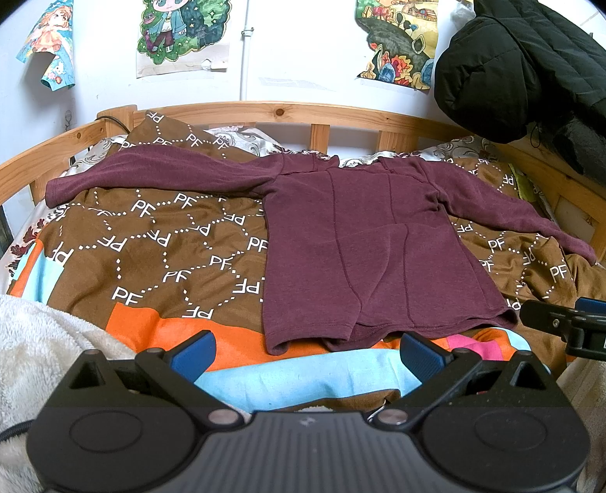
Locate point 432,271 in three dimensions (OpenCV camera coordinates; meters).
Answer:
(0.196, 0.037, 0.407)

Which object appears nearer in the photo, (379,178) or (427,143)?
(379,178)

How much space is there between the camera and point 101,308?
0.241 meters

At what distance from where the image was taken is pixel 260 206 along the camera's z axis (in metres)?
0.528

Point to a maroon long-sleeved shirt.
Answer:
(368, 242)

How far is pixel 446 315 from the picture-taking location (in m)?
0.339

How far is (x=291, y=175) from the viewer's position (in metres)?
0.564

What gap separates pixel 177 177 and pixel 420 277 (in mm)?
413

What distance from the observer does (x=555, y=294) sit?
0.318 meters

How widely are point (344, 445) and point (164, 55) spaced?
851 mm

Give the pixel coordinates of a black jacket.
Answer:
(539, 63)

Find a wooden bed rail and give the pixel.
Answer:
(282,112)

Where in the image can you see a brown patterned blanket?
(158,242)

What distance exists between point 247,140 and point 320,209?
0.283 meters

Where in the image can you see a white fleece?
[37, 343]

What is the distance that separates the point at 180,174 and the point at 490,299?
52.9 centimetres

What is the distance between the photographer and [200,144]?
53.8 cm

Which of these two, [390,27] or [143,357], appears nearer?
[143,357]

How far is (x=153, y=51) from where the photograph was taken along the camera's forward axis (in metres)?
0.564

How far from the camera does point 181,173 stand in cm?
44.7

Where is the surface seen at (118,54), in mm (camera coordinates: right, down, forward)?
(-504, -537, 539)

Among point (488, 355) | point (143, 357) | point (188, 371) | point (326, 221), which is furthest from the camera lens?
point (326, 221)
